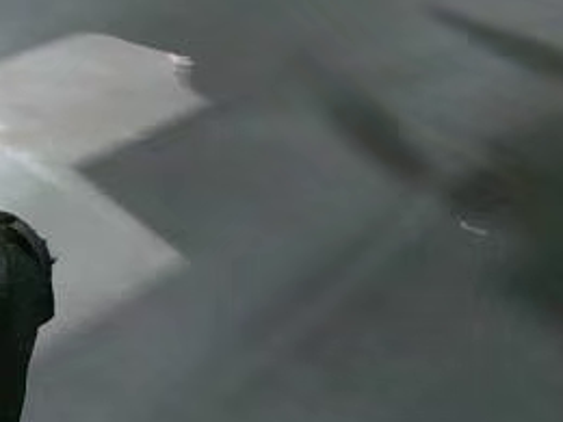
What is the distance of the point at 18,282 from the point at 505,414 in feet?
0.354

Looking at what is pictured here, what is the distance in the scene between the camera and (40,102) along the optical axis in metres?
0.244

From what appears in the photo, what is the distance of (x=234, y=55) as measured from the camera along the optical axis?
10.54 inches

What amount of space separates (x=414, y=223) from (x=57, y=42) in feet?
0.433

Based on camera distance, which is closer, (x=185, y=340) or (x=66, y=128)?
(x=185, y=340)

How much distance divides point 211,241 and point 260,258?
0.042 ft

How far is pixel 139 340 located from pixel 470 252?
7.8cm

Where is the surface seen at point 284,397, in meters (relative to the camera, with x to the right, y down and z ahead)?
(0.000, 0.035, 0.169)

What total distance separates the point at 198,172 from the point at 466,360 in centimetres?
8.3

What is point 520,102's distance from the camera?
0.827 ft

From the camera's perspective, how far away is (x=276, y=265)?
0.197 metres

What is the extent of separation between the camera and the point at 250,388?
6.70 inches

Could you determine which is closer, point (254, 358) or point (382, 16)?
point (254, 358)

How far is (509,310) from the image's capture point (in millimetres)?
189

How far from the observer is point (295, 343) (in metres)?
0.180

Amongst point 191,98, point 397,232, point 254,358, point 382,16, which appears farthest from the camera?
point 382,16

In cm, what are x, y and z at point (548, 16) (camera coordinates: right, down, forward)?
(9.0, -6.6, 29.4)

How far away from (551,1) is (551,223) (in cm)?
12.2

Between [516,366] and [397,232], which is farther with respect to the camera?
[397,232]

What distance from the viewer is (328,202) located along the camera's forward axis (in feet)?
0.706

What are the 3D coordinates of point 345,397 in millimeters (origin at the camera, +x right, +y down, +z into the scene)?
(12, 35, 170)

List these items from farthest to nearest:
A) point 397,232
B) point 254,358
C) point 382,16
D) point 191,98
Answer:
point 382,16 → point 191,98 → point 397,232 → point 254,358

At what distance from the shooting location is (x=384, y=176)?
224mm
